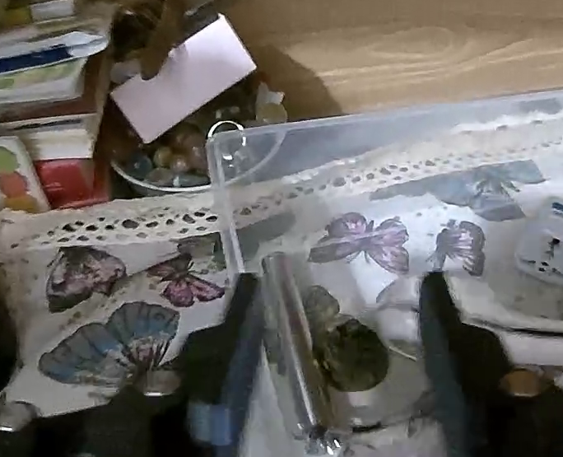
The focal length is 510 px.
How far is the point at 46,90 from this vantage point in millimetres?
182

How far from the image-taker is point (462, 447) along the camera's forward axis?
81 millimetres

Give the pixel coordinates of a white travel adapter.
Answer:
(550,242)

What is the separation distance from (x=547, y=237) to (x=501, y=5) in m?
0.21

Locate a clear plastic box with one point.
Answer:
[385, 139]

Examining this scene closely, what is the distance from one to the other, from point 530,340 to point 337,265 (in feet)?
0.35

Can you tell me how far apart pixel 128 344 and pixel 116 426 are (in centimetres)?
16.0

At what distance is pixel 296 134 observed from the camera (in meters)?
0.24

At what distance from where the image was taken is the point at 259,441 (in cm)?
20.3

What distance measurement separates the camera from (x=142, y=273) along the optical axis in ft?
0.84

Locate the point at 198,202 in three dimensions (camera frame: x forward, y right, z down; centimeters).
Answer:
(25.5, -4.2, -1.3)

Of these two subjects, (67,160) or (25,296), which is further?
(25,296)

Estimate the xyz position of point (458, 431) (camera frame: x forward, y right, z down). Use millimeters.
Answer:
(83, 31, 38)

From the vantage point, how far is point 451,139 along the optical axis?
0.32m

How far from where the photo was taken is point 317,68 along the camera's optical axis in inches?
13.46

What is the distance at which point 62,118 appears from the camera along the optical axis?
0.669ft

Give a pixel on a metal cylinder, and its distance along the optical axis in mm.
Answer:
(295, 353), 225 mm

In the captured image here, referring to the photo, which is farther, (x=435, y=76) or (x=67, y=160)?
(x=435, y=76)

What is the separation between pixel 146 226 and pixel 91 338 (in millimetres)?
64

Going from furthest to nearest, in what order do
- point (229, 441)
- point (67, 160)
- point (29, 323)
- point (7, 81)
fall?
point (29, 323)
point (67, 160)
point (7, 81)
point (229, 441)
